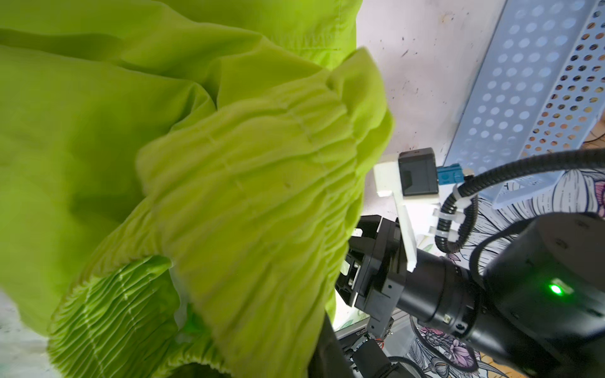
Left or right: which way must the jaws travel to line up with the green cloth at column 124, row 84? left
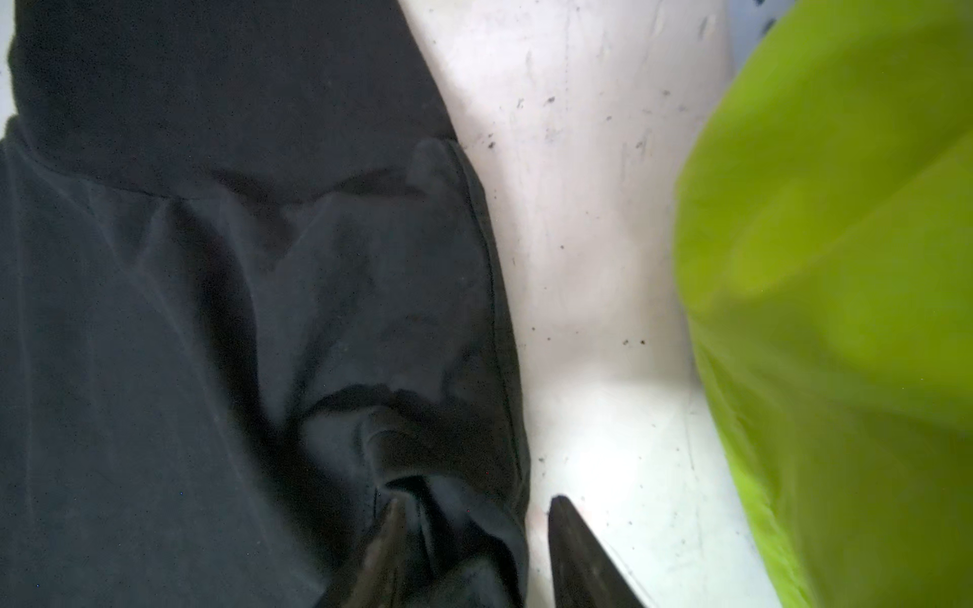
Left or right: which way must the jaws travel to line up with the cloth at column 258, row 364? left
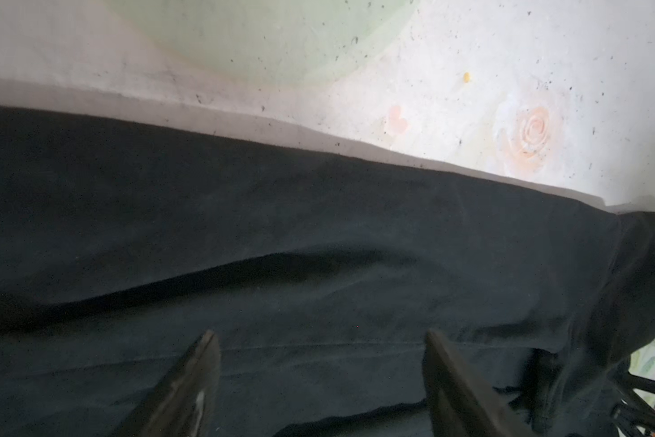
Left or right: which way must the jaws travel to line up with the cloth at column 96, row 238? left
